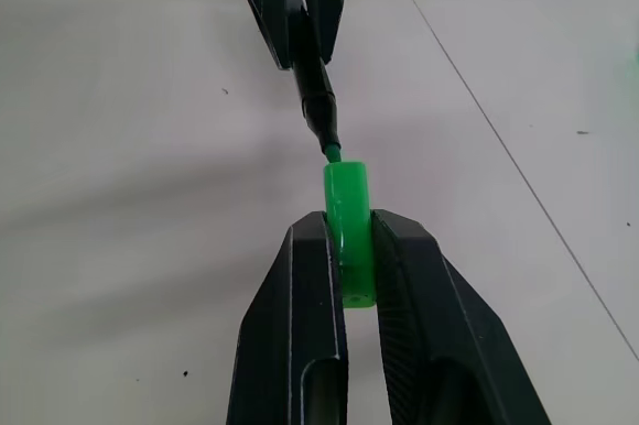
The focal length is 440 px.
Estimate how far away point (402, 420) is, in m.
0.069
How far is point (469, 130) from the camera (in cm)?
25.1
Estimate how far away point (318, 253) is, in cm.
7.5
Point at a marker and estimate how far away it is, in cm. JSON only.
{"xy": [315, 105], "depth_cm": 12.6}
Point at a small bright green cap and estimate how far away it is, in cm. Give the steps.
Pixel: (350, 226)
Opposite edges: (345, 160), (354, 308)
Size in pixels = sqrt((354 - 345)**2 + (308 - 160)**2) = 148 px
True size ~ 3.4 cm
Depth = focal length * true size / size in pixels = 440 * 3.4 / 148 = 10.1 cm
